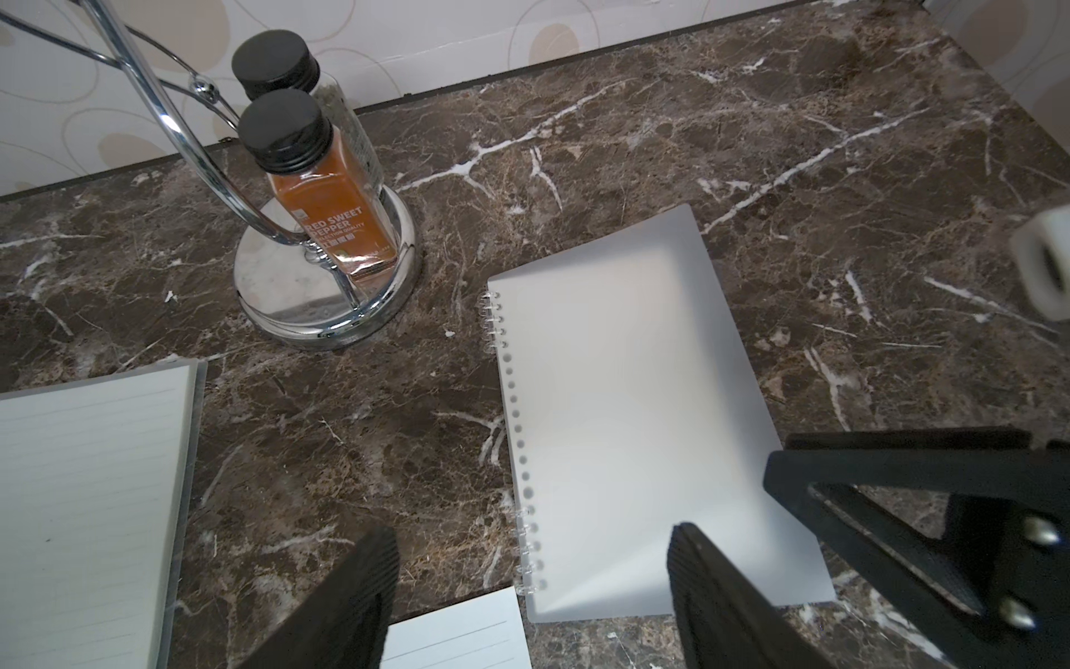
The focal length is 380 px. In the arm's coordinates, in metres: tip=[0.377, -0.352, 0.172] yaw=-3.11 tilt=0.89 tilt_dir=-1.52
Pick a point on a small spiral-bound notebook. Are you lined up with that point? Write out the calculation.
Small spiral-bound notebook: pixel (637, 418)
Where the gripper would land if it went straight down: (535, 525)
Gap right in the picture ≈ 0.070 m
Gap up in the picture ≈ 0.062 m
Picture right, in the arm's axes = (cos(yaw), sin(yaw)) = (cos(-3.11), sin(-3.11)) = (-1.000, -0.032)
Picture up, in the arm's axes = (-sin(yaw), cos(yaw)) = (0.032, -1.000)
Move = gap right × picture right + gap up × picture up = 0.070 × (-1.000, -0.032) + 0.062 × (0.032, -1.000) = (-0.068, -0.064) m
Target = tip + move = (0.377, -0.352) + (-0.068, -0.064) = (0.309, -0.416) m
Length of the move = √((-0.068)² + (-0.064)²) = 0.093 m
Lined up (within 0.02 m)? 0.093 ≥ 0.02, so no
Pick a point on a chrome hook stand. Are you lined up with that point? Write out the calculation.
Chrome hook stand: pixel (324, 290)
Where the gripper would land if it went straight down: (535, 525)
Gap right in the picture ≈ -0.156 m
Gap up in the picture ≈ 0.148 m
Picture right, in the arm's axes = (cos(yaw), sin(yaw)) = (cos(-3.11), sin(-3.11)) = (-1.000, -0.032)
Picture up, in the arm's axes = (-sin(yaw), cos(yaw)) = (0.032, -1.000)
Move = gap right × picture right + gap up × picture up = -0.156 × (-1.000, -0.032) + 0.148 × (0.032, -1.000) = (0.161, -0.143) m
Target = tip + move = (0.377, -0.352) + (0.161, -0.143) = (0.538, -0.495) m
Length of the move = √(0.161² + (-0.143)²) = 0.215 m
Lined up (within 0.02 m)? 0.215 ≥ 0.02, so no
